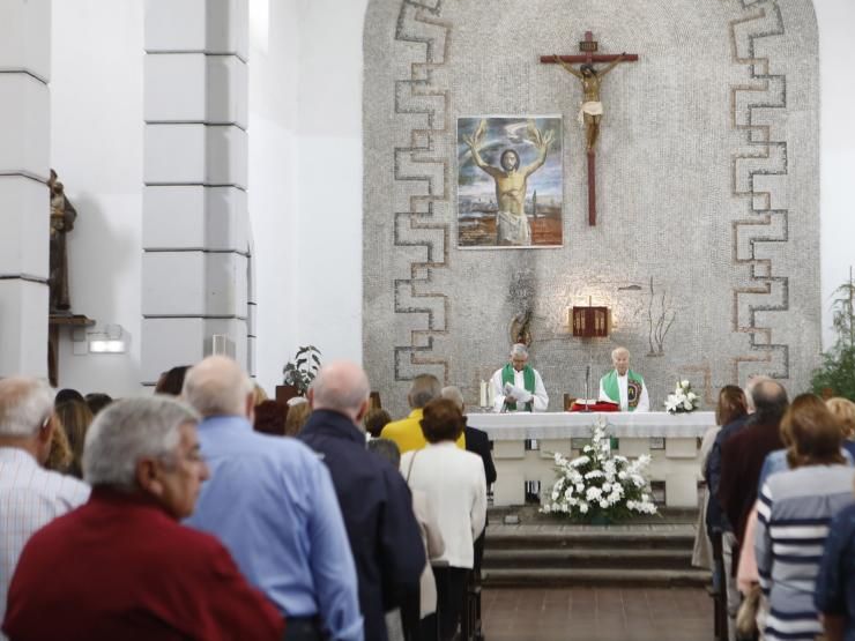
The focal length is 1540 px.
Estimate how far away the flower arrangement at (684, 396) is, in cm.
1358.6
